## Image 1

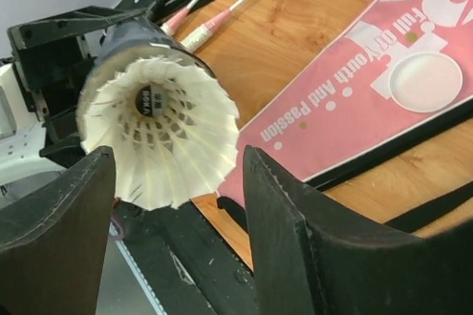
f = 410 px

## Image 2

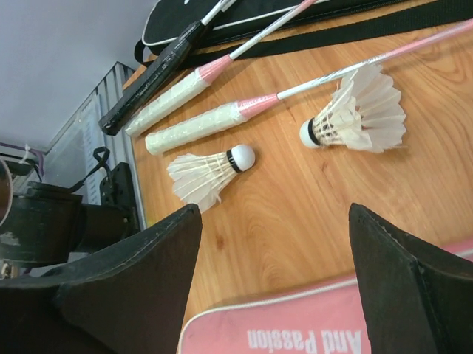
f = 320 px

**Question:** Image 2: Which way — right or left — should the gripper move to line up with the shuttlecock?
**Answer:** Right

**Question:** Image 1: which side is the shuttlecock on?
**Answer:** Left

